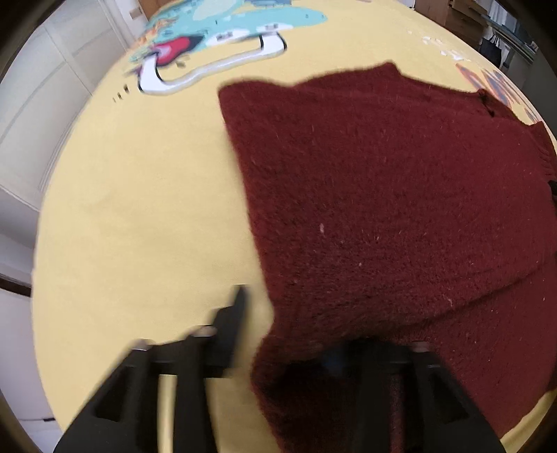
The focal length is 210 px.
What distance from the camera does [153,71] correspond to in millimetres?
227

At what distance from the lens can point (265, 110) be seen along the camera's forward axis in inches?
4.94

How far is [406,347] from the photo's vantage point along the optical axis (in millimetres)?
65

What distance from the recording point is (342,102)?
0.424 feet

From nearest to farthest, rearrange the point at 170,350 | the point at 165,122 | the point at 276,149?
the point at 170,350 → the point at 276,149 → the point at 165,122

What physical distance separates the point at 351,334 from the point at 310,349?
1.9cm

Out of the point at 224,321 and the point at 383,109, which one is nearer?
the point at 224,321

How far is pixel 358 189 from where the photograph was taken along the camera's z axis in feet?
0.36

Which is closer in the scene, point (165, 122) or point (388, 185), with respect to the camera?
point (388, 185)

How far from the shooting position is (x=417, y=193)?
0.11 metres

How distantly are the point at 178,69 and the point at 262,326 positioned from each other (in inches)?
13.27

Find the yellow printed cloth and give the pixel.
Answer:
[139, 227]

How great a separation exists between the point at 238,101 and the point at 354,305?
0.14 m

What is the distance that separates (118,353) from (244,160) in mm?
163

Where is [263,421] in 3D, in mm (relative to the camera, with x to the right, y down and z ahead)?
(-10, 108, 91)

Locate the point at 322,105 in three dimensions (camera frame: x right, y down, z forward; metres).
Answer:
(0.030, -0.091, 0.129)

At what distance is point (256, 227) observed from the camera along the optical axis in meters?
0.11

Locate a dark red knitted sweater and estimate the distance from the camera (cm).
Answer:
(383, 208), 10.7 cm

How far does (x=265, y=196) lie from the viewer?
0.366ft
